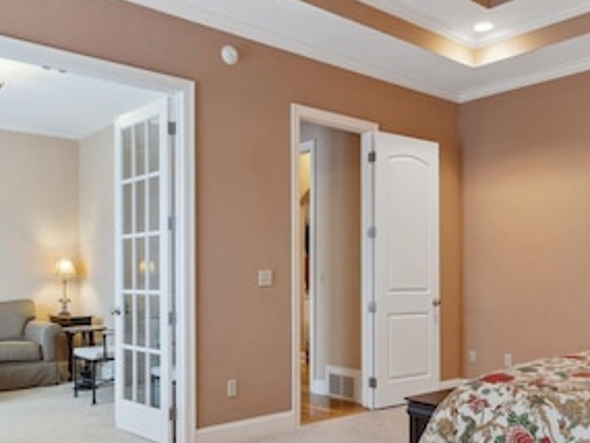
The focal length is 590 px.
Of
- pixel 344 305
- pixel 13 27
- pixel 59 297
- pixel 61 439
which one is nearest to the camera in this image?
pixel 13 27

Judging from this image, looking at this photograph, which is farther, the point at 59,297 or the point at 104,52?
the point at 59,297

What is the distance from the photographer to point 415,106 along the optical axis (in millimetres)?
5604

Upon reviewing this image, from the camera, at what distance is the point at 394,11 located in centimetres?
454

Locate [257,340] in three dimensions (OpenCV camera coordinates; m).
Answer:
(-0.26, 0.88, 4.25)

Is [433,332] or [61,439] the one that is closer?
[61,439]

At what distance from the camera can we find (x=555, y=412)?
6.61 feet

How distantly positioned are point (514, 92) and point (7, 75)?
15.2 ft

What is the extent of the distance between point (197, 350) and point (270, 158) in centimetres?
150

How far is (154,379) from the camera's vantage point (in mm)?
4095

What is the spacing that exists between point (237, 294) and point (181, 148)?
1064 millimetres

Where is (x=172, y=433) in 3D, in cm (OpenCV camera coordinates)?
(-81, 142, 386)

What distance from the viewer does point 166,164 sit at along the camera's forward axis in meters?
4.07

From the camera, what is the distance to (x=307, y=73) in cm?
475

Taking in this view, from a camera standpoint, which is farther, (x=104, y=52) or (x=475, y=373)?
(x=475, y=373)

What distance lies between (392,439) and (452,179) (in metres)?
2.80

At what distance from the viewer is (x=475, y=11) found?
182 inches

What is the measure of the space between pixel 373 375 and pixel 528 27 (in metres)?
3.11

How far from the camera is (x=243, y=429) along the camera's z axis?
4.07 metres

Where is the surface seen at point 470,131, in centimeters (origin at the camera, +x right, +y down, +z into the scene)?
(175, -87, 587)

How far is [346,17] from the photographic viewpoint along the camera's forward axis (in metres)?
4.23

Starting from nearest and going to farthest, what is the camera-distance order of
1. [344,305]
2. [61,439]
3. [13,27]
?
1. [13,27]
2. [61,439]
3. [344,305]

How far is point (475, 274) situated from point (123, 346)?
3.31 m
